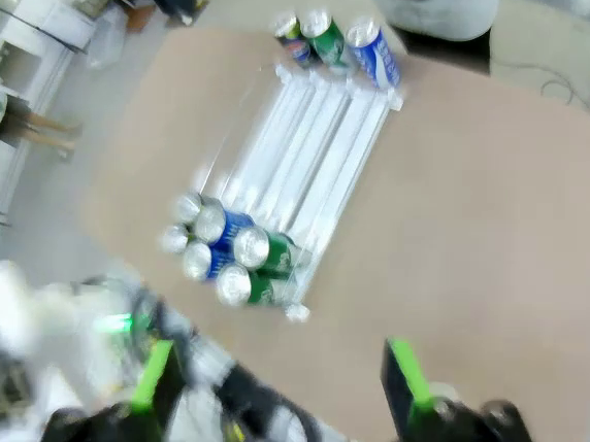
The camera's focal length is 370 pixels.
the point at x=324, y=204 depth estimate	579 mm
d(the point at x=83, y=24, the point at x=513, y=201)	4087 mm
more distant: the point at x=83, y=24 or the point at x=513, y=201	the point at x=83, y=24
the point at x=541, y=268 vs the point at x=304, y=402 closest	the point at x=541, y=268
how much farther the point at x=52, y=82 is than the point at x=19, y=17	669 mm
3D dist the point at x=19, y=17 to the point at x=324, y=204	4131 mm
